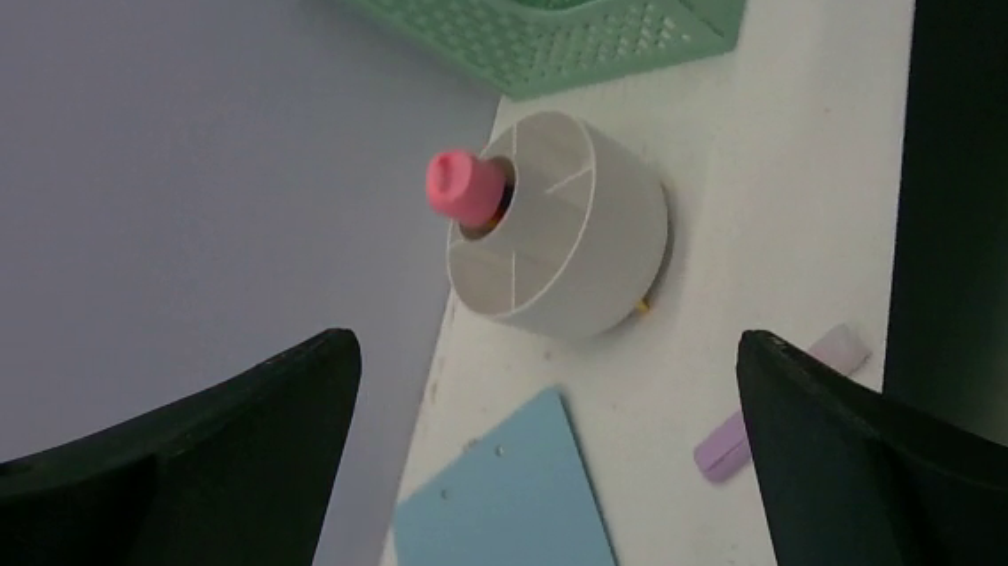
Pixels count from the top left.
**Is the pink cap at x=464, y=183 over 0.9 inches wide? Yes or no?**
Yes.

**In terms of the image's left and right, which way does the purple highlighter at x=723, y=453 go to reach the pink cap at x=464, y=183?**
Left.

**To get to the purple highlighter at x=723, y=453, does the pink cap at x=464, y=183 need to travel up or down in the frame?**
Down.

